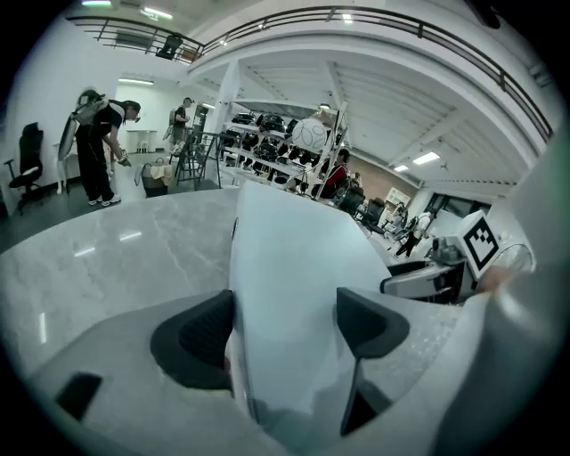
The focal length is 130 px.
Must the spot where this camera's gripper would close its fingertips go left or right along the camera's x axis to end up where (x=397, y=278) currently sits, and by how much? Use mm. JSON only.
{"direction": "right", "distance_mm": 137}

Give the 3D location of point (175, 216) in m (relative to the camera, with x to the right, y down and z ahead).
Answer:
(-0.246, -0.015, 0.253)

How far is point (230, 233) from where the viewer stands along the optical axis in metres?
0.278

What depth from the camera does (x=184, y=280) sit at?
0.516ft

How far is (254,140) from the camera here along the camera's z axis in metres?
2.352

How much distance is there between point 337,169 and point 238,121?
72.70 inches

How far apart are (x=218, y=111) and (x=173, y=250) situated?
8.821 ft

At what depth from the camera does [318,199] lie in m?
2.195

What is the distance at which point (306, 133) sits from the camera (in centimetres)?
41.1

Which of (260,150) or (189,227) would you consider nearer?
(189,227)

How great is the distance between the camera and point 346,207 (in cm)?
346.1

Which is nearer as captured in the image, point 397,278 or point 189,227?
point 397,278

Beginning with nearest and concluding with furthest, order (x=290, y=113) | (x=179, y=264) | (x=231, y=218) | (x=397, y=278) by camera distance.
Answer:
(x=397, y=278), (x=179, y=264), (x=231, y=218), (x=290, y=113)

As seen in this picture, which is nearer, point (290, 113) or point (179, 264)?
point (179, 264)

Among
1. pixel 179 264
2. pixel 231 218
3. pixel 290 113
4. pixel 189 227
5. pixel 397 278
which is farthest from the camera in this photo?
pixel 290 113

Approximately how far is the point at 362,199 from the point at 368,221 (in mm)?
628

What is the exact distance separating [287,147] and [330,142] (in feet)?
3.525

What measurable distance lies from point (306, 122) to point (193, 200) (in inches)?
17.59

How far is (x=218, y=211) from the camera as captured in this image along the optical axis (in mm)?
333

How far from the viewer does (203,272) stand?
0.588ft

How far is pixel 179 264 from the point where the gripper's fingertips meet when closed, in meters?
0.184

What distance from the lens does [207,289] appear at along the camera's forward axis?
0.162 metres

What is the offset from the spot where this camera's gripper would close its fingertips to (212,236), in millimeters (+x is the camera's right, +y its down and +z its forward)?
(-155, -27, 141)

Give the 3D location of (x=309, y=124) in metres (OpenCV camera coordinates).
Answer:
(0.084, -0.345, 0.401)

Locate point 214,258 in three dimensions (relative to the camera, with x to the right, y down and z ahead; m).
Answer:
(-0.121, 0.060, 0.209)

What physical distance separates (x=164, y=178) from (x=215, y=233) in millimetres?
1877
